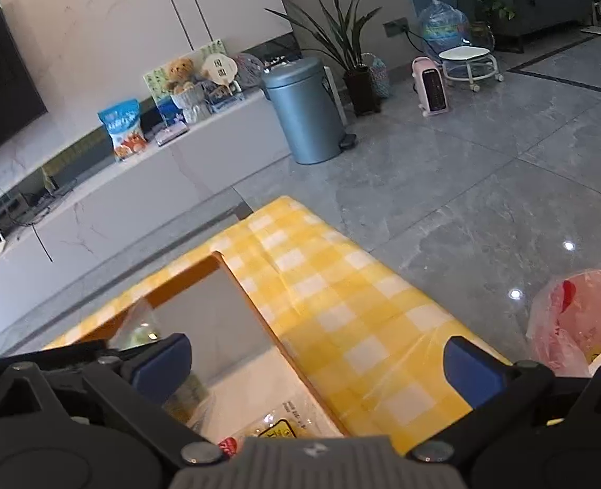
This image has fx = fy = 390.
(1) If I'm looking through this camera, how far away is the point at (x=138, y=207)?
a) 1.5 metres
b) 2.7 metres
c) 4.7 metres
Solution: a
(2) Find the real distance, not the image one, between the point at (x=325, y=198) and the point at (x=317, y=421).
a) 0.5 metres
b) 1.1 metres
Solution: b
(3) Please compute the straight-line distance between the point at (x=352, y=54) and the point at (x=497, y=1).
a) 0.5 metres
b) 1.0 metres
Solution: b
